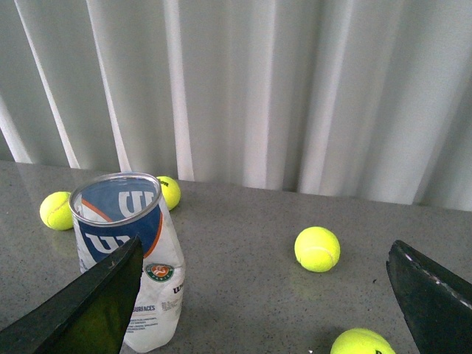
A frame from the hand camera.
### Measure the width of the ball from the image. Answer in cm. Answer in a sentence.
Width-wise, the ball comes in at 6.9 cm.

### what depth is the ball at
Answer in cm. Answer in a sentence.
The z-distance from the camera to the ball is 42.4 cm.

